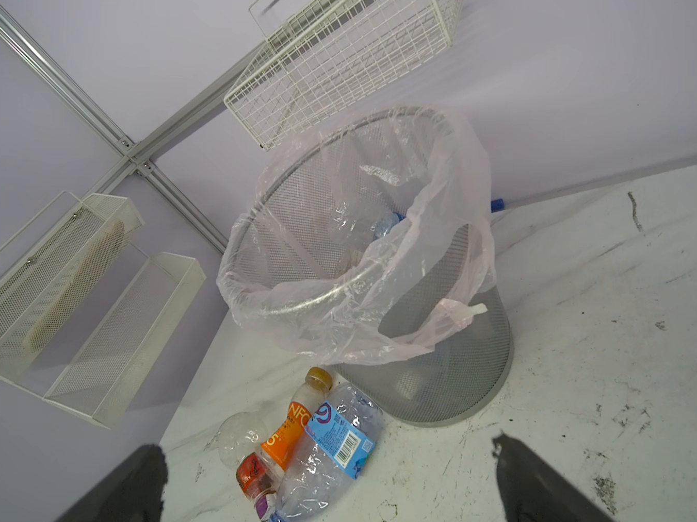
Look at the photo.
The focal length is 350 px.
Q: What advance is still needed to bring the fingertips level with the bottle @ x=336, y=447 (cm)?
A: It's 23.4 cm.
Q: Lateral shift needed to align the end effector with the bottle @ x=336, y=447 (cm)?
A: 1.7 cm right or so.
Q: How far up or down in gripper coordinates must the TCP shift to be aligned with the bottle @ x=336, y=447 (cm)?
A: The gripper should go 31.3 cm down.
